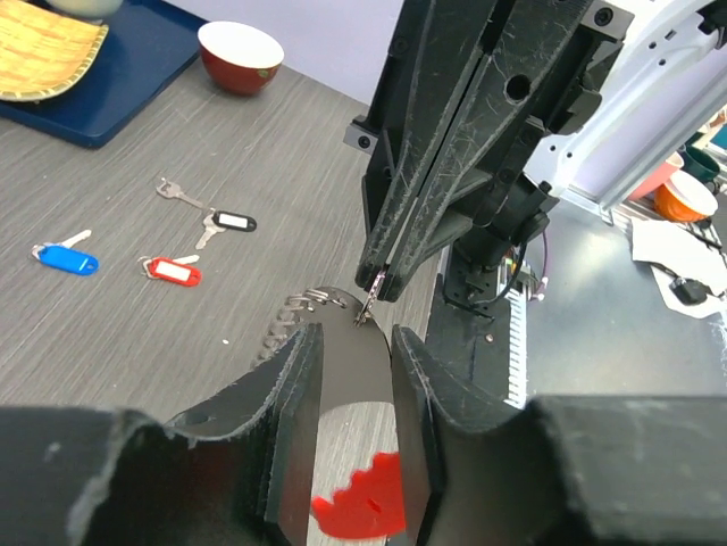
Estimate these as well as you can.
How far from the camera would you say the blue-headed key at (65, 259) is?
40.2 centimeters
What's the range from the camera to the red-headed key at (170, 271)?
43.4 centimeters
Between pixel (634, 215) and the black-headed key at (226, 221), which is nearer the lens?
the black-headed key at (226, 221)
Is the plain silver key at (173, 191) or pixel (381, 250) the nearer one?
pixel (381, 250)
